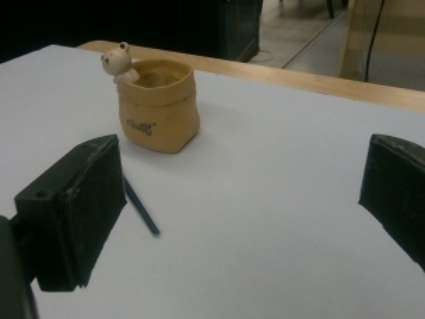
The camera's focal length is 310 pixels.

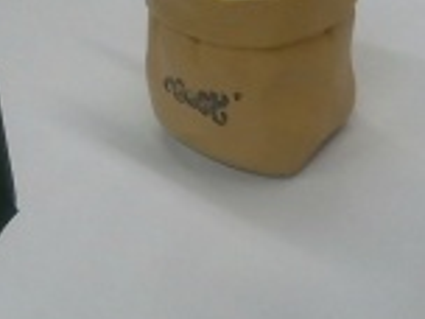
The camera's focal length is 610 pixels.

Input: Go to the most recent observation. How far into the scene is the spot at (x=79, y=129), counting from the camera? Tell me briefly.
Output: About 280 mm.
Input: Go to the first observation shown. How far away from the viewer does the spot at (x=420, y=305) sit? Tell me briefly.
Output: Maybe 181 mm.
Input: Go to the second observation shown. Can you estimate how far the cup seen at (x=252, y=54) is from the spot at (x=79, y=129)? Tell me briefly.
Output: 109 mm or so.
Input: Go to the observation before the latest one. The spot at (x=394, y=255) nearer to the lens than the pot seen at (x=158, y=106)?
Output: Yep.
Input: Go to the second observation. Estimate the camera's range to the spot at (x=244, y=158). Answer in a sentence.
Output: The spot at (x=244, y=158) sits about 231 mm away.
